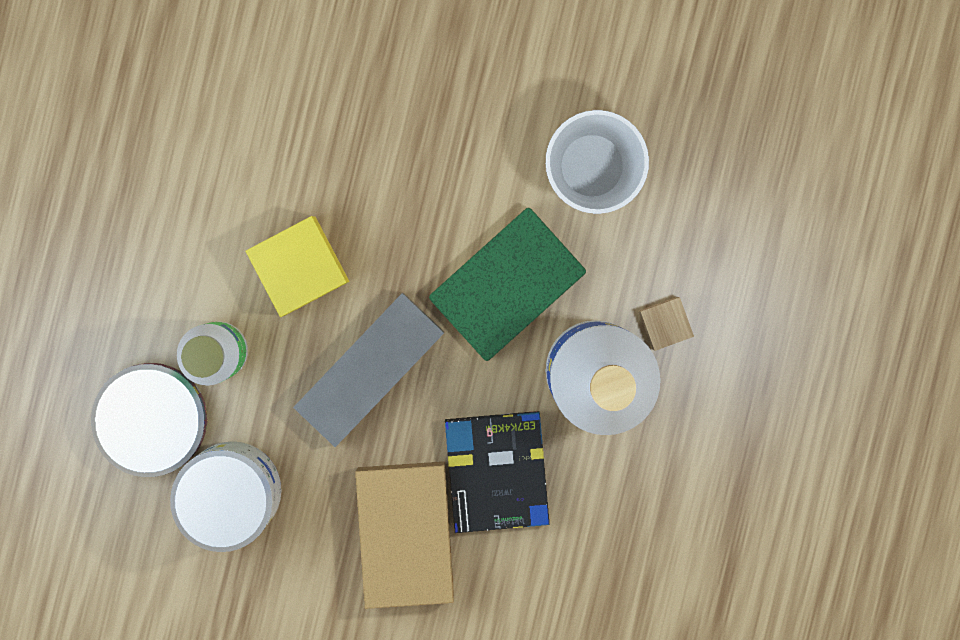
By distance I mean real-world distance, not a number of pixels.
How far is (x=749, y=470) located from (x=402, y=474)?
267 millimetres

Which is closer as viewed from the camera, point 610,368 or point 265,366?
point 610,368

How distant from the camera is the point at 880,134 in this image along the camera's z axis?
2.27 metres

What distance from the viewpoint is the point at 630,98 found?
2.27 m

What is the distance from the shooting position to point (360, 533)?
7.325 ft

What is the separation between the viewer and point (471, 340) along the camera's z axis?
7.378 ft

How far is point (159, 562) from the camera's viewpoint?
2279 millimetres

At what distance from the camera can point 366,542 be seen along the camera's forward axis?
223.3 cm

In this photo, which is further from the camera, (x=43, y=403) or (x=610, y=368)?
(x=43, y=403)

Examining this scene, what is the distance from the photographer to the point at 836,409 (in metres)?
2.28

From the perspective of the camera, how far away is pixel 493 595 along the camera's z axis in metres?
2.28

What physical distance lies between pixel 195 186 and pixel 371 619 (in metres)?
0.36

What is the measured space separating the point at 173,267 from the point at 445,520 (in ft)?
0.93

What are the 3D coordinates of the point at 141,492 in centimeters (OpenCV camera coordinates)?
(-25.8, 13.1, 227.8)

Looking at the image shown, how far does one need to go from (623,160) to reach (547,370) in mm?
174

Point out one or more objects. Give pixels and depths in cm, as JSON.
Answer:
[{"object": "can", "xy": [149, 419], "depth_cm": 224.2}, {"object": "block", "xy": [666, 323], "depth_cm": 224.4}]

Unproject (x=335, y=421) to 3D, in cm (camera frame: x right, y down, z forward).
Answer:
(-10.8, 7.6, 224.0)

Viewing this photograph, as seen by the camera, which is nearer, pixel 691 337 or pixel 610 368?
pixel 610 368
